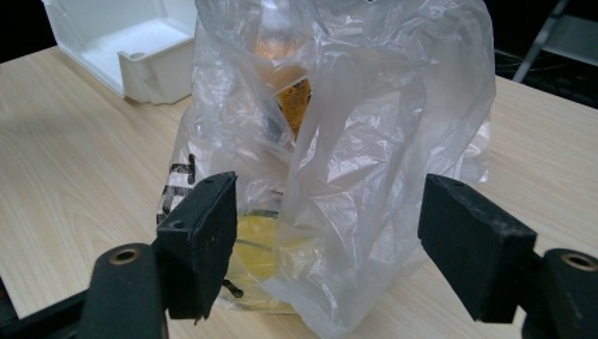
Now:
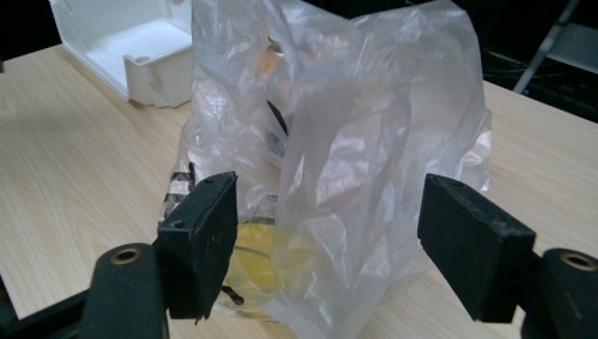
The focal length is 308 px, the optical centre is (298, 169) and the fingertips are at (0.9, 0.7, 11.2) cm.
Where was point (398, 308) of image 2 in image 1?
[401, 295]
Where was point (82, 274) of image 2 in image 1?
[81, 270]
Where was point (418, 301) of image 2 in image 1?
[420, 287]
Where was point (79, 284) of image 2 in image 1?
[79, 280]
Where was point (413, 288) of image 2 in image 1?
[416, 275]
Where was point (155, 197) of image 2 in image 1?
[154, 192]
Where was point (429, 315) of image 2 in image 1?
[431, 300]
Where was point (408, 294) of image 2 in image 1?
[411, 281]
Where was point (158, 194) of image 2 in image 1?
[157, 189]
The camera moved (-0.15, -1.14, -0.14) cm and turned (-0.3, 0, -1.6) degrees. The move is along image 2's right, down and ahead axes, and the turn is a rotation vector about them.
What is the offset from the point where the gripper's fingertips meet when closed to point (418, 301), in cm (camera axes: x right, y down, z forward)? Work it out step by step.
In image 1: (420, 287)
Lens distortion: small, but the parallax is too slight for a reliable depth
Depth by eye ≈ 25.1 cm
Right of the camera = (x − centre x) × depth ÷ focal length = (418 − 298) × 25.1 ÷ 308 = 9.8 cm
Down from the camera = (y − centre y) × depth ÷ focal length = (301 − 169) × 25.1 ÷ 308 = 10.8 cm
Offset = (right, down, depth) − fingertips = (9.8, 10.8, 25.1) − (0.9, 0.7, 11.2) = (8.9, 10.1, 13.9) cm
Would the fingertips close on that exact spot? no
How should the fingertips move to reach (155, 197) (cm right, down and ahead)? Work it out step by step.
In image 1: (154, 192)
Lens distortion: small
Corrected for the turn = (154, 192) rotated by (0.3, 0, 1.6) degrees = (153, 186)
Parallax in y = 186 − 197 = -11 px
Pixels from centre = 186 − 169 = 17 px
Depth = (focal length × move down − pixels from centre × move ahead) ÷ parallax = (308 × (-1.14) − 17 × (-0.14)) ÷ (-11) = (-351.12 − (-2.38)) ÷ (-11) = -348.74 ÷ (-11) = 31.7 cm
Right of the camera = (x − centre x) × depth ÷ focal length = (155 − 298) × 31.7 ÷ 308 = -14.7 cm
Down from the camera = (y − centre y) × depth ÷ focal length = (197 − 169) × 31.7 ÷ 308 = 2.9 cm
Offset = (right, down, depth) − fingertips = (-14.7, 2.9, 31.7) − (0.9, 0.7, 11.2) = (-15.6, 2.2, 20.5) cm
Would the fingertips close on that exact spot? no
